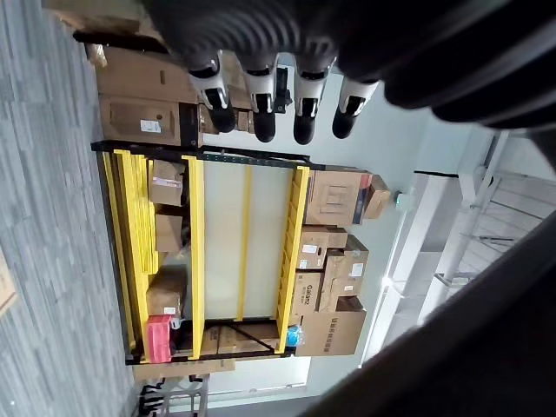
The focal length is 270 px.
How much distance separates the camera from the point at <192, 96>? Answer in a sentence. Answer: From where the picture was taken, the point at <192, 96> is about 1.490 m away.
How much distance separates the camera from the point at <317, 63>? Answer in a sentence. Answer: From where the picture was taken, the point at <317, 63> is about 0.115 m away.
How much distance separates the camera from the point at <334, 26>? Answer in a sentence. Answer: From where the picture was taken, the point at <334, 26> is about 0.084 m away.
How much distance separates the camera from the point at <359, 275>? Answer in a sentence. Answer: From where the picture was taken, the point at <359, 275> is about 2.162 m away.
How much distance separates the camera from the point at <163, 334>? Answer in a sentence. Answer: From where the picture was taken, the point at <163, 334> is about 1.921 m away.
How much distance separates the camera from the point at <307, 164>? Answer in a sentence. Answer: From where the picture was taken, the point at <307, 164> is about 1.783 m away.
